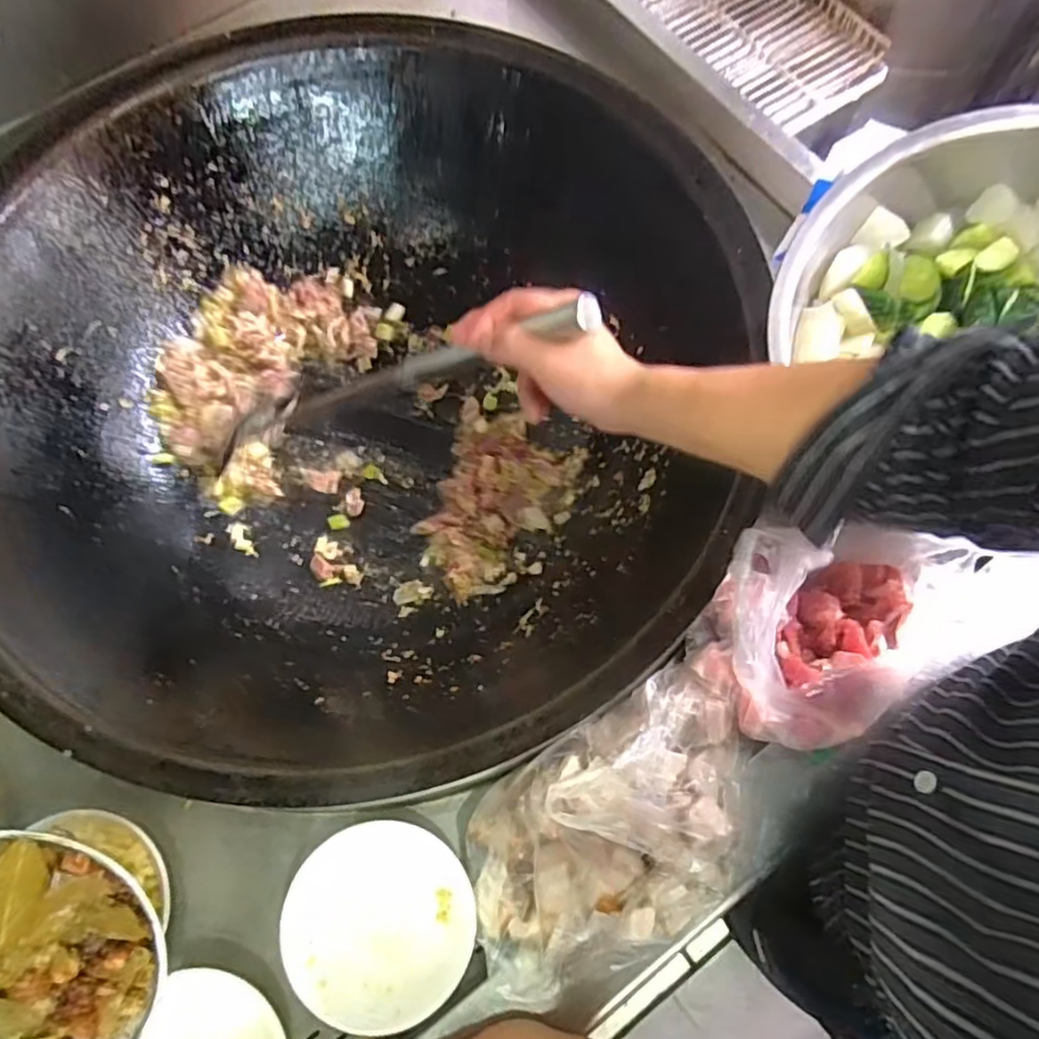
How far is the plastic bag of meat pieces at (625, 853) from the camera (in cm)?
49.3
